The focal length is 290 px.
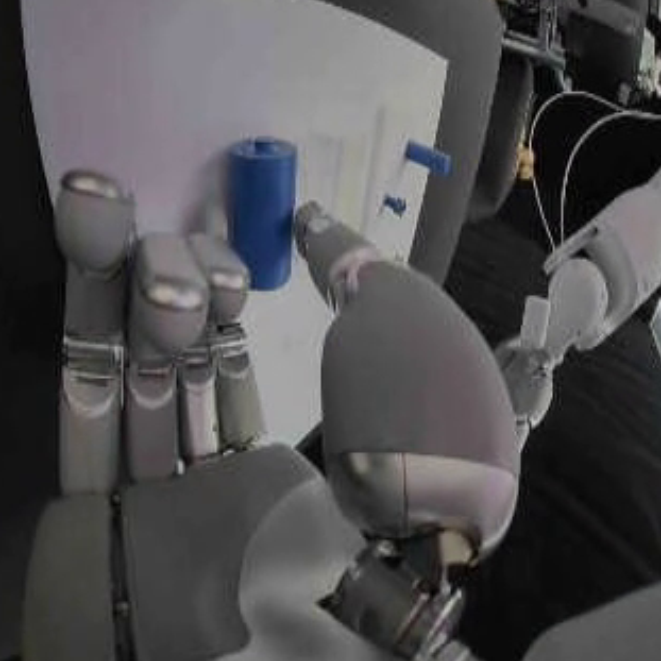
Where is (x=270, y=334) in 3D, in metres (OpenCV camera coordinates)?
(-0.044, 0.003, 0.210)

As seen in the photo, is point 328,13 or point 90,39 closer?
point 90,39

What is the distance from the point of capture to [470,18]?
28.5cm

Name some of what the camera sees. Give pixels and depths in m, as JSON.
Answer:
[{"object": "blue cylinder", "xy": [264, 209], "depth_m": 0.117}]

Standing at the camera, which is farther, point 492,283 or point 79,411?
point 492,283

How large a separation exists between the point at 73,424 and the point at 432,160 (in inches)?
11.08

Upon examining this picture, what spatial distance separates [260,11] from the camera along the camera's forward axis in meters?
0.095

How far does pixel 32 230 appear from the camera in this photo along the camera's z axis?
0.066m

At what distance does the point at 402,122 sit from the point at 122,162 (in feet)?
0.762

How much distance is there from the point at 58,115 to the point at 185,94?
0.174 feet

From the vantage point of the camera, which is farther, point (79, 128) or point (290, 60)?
point (290, 60)

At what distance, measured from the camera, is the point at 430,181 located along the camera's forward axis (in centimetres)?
37.1

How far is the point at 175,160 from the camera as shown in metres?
0.101

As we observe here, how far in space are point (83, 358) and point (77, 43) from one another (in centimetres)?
8.8

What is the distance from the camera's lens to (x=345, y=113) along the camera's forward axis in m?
0.170

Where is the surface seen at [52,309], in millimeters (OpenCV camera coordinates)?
(-120, -3, 85)

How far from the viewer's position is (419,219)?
39.5 centimetres

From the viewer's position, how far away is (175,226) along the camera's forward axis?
0.115 m
